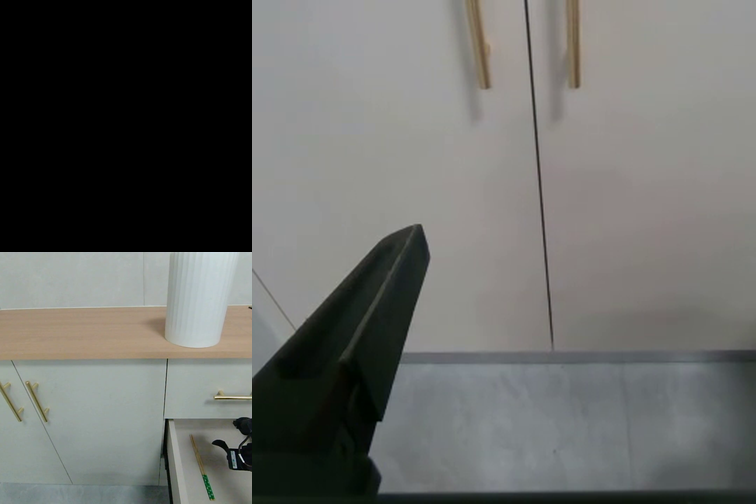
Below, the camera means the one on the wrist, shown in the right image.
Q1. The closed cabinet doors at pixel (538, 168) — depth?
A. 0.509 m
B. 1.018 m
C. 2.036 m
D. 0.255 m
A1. A.

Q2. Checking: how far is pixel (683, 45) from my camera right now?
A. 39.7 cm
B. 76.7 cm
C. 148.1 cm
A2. A.

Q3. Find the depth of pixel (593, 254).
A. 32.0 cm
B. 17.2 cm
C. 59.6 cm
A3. C.

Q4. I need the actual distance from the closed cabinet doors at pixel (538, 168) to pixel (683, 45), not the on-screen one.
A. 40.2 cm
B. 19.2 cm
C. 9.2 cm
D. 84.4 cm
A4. B.

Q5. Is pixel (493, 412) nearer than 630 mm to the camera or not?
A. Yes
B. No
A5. B.

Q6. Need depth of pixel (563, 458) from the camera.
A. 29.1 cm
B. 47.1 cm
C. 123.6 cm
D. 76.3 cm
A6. D.

